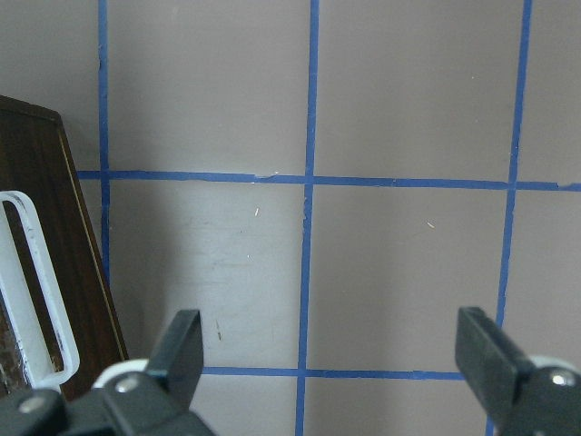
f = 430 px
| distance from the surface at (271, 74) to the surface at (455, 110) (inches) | 8.4 |
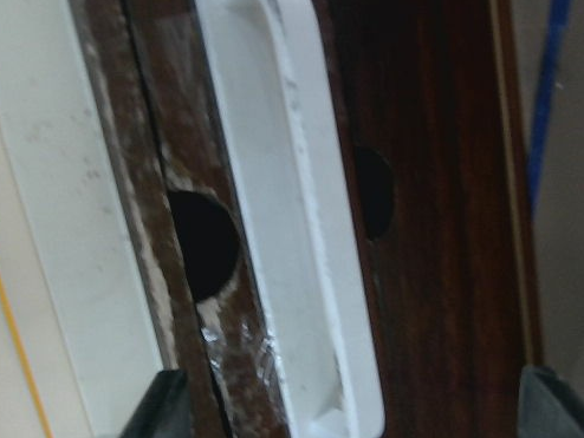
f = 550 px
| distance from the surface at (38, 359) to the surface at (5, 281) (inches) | 1.0 |
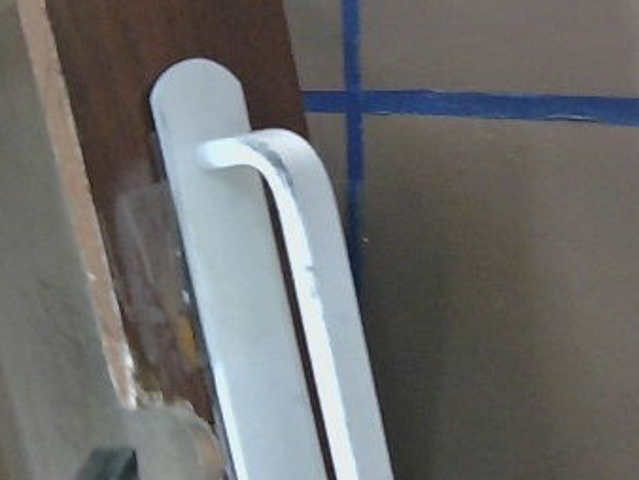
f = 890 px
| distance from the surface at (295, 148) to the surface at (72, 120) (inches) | 2.0 |
